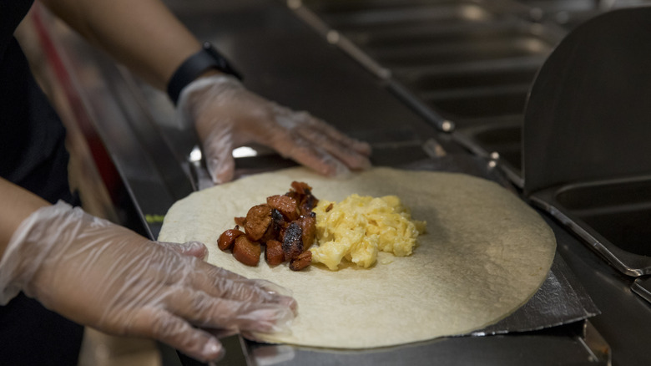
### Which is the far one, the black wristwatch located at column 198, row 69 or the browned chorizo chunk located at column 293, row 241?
I'd go with the black wristwatch.

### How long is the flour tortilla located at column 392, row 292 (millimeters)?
Somewhere around 287 millimeters.

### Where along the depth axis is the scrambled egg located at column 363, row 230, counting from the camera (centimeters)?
The scrambled egg located at column 363, row 230 sits about 63.9 centimeters away.

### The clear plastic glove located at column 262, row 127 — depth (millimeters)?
779 millimeters or so.

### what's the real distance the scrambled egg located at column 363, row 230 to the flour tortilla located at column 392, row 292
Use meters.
About 0.053 meters.

